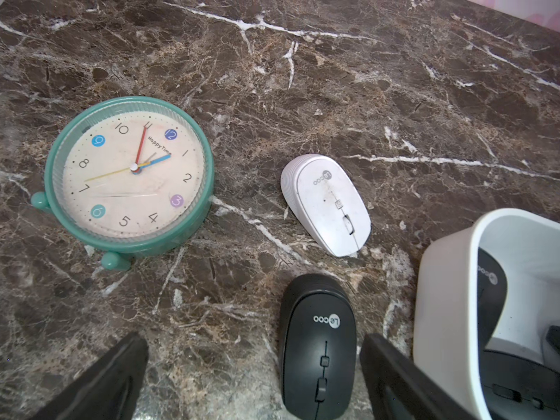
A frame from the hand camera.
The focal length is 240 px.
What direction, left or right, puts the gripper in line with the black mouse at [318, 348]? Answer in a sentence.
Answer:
Compared with the jaws, the black mouse at [318, 348] is off to the right.
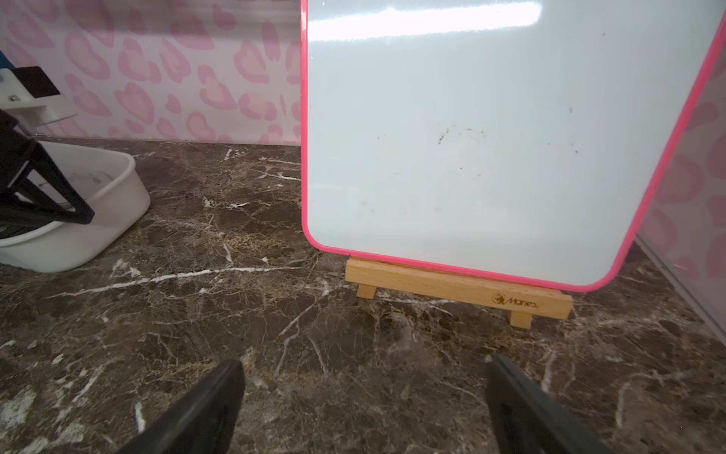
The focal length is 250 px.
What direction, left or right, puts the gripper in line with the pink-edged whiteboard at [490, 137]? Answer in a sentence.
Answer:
Compared with the jaws, the pink-edged whiteboard is off to the right.
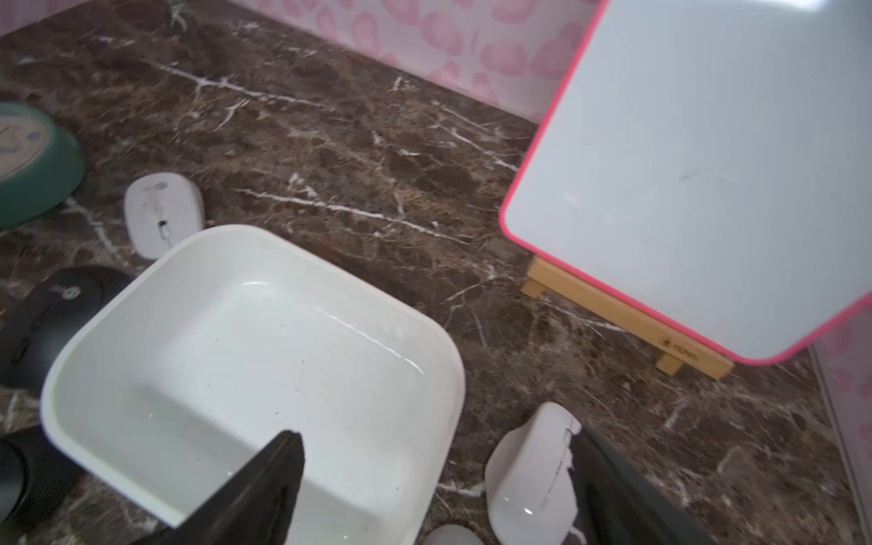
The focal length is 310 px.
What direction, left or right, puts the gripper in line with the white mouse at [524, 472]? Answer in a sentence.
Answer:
Compared with the jaws, the white mouse at [524, 472] is off to the right.
